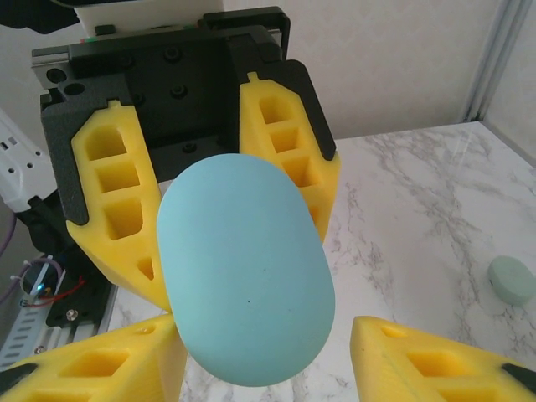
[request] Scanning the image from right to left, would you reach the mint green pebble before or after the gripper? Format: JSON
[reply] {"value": "before"}
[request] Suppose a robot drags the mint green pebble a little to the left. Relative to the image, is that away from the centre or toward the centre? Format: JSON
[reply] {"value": "toward the centre"}
